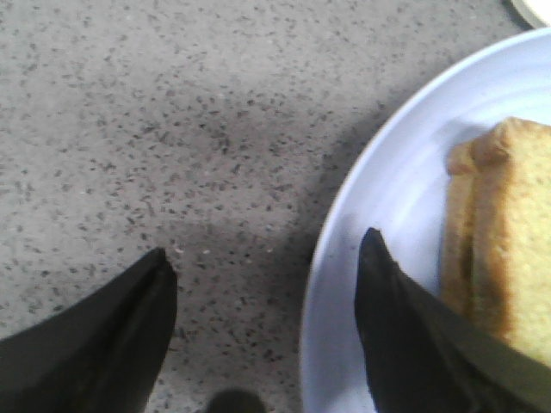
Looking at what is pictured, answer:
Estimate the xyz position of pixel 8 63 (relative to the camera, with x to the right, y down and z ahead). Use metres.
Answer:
(-0.102, -0.047, 0.163)

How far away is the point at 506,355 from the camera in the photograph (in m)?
0.071

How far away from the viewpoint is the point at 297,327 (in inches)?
6.18

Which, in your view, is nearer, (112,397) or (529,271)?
(112,397)

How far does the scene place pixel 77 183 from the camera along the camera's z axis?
15.8cm

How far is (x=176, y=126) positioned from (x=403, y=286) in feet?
0.351

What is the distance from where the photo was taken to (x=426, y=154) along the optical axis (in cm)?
15.9

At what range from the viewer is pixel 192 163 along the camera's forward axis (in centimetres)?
16.2

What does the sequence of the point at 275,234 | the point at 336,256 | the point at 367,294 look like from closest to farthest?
the point at 367,294 < the point at 336,256 < the point at 275,234

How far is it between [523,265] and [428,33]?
0.100 meters

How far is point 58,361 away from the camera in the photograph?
0.210ft

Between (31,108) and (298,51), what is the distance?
105mm

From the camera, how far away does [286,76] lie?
170mm

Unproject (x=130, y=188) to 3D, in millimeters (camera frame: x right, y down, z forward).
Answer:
(-55, 0, 159)

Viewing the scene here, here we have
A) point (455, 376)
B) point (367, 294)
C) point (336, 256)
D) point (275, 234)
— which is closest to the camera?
point (455, 376)

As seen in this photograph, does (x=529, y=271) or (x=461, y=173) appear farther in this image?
(x=461, y=173)

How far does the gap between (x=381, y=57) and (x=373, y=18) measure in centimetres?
1.7

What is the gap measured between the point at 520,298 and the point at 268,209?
88 millimetres

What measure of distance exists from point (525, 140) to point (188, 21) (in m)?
0.130

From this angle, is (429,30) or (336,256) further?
(429,30)

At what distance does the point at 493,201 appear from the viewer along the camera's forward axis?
136mm

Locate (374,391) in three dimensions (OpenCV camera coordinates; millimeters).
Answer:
(24, 50, 105)

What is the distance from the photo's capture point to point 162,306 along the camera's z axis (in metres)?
0.101
